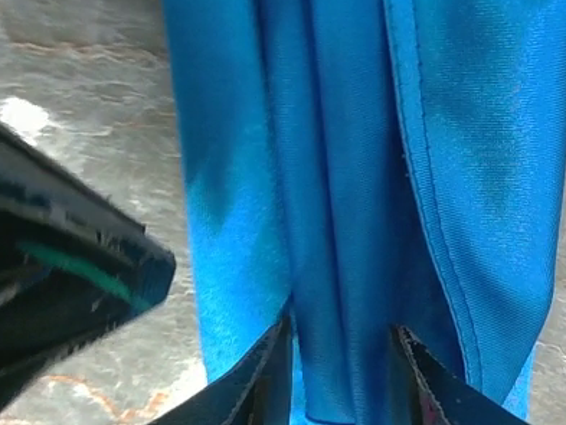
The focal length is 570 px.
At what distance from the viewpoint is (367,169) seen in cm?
13.0

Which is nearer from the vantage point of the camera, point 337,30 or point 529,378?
point 337,30

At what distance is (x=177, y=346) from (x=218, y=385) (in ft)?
0.233

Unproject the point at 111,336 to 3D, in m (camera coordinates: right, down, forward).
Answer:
(-0.050, 0.037, 0.169)

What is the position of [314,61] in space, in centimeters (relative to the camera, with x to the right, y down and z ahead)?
(0.7, -3.4, 12.9)

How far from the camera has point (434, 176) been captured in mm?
128

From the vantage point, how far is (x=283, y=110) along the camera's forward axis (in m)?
0.131

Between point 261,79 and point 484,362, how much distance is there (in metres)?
0.089

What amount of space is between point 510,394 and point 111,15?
13.7 cm

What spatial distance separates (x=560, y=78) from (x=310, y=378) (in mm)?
97

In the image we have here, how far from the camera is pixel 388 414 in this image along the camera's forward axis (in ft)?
0.484

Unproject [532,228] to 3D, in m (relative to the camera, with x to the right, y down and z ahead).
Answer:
(0.061, 0.004, 0.131)

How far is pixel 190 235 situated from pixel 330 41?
5.7 centimetres

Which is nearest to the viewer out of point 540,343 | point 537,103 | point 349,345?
point 537,103

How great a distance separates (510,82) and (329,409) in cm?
9.6

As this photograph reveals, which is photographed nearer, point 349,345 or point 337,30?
point 337,30

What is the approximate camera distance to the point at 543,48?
11.9 cm

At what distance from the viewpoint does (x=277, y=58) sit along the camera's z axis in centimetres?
12.9

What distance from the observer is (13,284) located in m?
0.078

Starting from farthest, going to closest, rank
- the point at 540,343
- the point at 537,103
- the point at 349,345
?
the point at 540,343 → the point at 349,345 → the point at 537,103

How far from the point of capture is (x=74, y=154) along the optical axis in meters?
0.147

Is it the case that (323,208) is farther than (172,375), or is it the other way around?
(172,375)

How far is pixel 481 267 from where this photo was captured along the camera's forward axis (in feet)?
0.436
